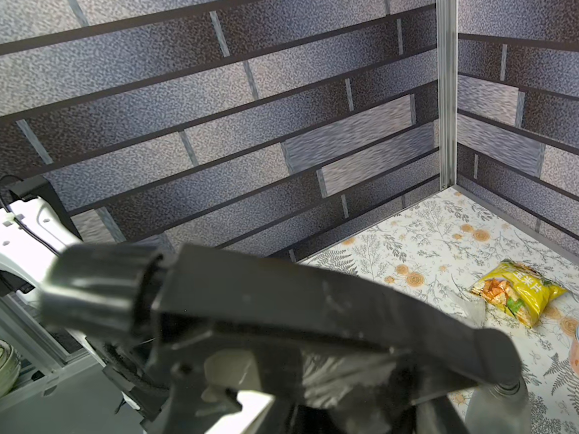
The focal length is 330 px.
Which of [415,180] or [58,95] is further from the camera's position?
[415,180]

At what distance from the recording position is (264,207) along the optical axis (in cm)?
80.4

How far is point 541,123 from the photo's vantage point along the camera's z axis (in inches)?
23.33

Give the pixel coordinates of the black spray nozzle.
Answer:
(289,304)

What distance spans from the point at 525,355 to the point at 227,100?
0.686m

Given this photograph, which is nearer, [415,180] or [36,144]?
[36,144]

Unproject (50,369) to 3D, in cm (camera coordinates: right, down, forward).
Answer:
(-45.8, 27.9, 79.2)

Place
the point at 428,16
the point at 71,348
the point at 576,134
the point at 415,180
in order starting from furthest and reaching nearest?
1. the point at 415,180
2. the point at 71,348
3. the point at 428,16
4. the point at 576,134

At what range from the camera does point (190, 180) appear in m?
0.724

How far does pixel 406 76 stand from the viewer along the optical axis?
76.5cm

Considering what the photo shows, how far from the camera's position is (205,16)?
0.600m

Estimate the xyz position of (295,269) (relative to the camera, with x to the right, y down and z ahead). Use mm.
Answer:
(2, 10, 68)

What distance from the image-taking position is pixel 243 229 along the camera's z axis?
81.5 cm

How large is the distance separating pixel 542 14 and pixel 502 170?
0.336m

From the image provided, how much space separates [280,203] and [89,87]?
39.9 cm

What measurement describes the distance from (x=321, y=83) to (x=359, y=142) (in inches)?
6.83

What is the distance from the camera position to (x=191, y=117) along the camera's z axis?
67.0cm

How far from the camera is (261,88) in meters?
0.681
